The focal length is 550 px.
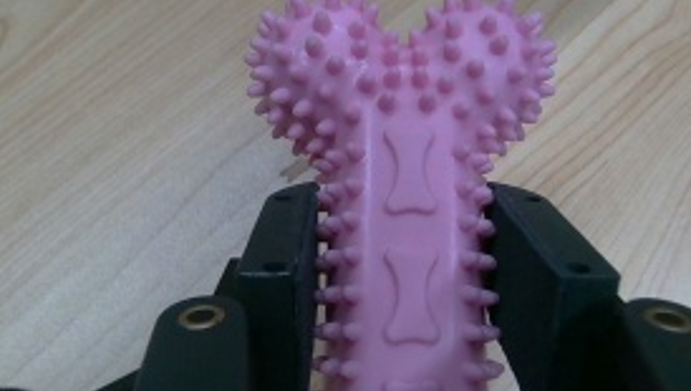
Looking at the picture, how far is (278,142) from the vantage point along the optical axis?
0.176m

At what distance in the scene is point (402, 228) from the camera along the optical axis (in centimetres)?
7.7

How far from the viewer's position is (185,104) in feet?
0.592

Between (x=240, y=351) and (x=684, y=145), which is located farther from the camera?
(x=684, y=145)

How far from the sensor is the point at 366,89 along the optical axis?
82 mm

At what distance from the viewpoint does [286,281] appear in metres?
0.071

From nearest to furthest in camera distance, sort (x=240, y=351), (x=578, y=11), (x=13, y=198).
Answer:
(x=240, y=351), (x=13, y=198), (x=578, y=11)

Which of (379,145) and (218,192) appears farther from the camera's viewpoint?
(218,192)

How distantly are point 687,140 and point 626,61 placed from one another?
33mm

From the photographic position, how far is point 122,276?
16.0 centimetres

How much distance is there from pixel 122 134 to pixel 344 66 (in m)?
0.117

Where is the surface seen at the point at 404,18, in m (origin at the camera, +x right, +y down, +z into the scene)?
(0.021, -0.063, 0.194)

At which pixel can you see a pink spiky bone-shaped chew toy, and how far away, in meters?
[402,208], 0.077 meters

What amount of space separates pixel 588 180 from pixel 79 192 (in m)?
0.160

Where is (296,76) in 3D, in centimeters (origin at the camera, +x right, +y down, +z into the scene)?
(-0.7, -1.8, 8.4)

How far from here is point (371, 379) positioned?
0.071 metres

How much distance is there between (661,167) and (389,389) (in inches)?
5.75

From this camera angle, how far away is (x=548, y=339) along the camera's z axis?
0.073 metres
